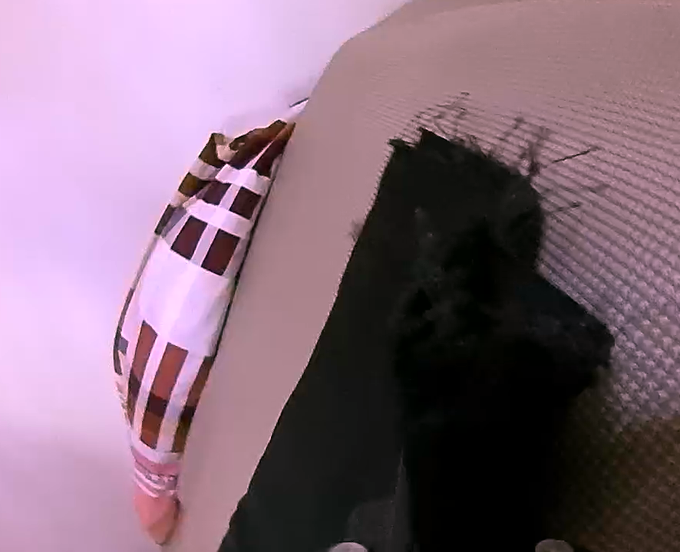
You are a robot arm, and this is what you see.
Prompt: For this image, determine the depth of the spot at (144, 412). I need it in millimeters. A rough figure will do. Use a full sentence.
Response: The estimated depth of the spot at (144, 412) from the camera is 566 mm.

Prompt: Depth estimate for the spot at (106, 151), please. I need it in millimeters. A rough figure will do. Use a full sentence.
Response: The distance between the lens and the spot at (106, 151) is 610 mm.

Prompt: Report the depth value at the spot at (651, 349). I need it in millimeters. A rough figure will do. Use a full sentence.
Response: The camera's distance to the spot at (651, 349) comes out to 83 mm.

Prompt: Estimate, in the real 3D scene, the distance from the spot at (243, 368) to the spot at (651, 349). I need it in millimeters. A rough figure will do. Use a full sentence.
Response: The spot at (651, 349) lies at a distance from the spot at (243, 368) of about 364 mm.

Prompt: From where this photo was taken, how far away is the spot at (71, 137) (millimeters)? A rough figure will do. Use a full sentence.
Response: The camera is separated from the spot at (71, 137) by 589 mm.

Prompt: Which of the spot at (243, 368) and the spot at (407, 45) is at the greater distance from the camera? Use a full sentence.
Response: Of the spot at (243, 368) and the spot at (407, 45), the one with the larger depth is the spot at (243, 368).

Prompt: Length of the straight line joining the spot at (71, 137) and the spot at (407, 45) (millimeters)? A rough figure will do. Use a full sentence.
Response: As the crow flies, the spot at (71, 137) to the spot at (407, 45) is 533 mm.

